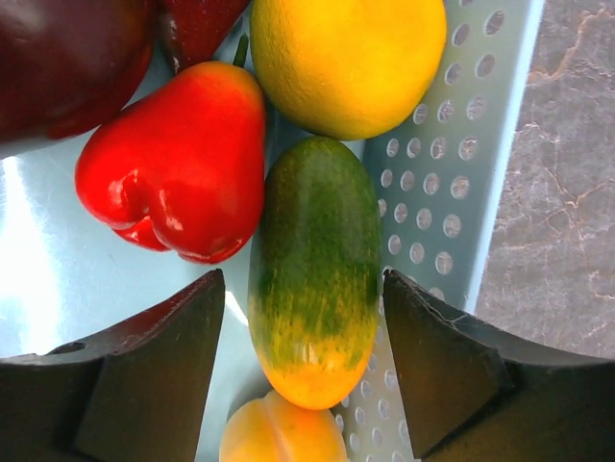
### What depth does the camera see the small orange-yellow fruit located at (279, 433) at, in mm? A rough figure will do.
It's roughly 169 mm from the lens.

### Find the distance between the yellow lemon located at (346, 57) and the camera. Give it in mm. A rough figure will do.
Looks like 124 mm.

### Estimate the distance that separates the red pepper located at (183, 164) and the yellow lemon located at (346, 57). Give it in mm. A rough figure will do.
~64 mm

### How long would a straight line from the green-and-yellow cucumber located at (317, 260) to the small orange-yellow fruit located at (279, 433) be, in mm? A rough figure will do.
Best guess: 89 mm.

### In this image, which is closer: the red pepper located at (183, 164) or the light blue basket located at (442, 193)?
Looks like the red pepper.

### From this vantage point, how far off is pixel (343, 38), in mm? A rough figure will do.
Around 122 mm.

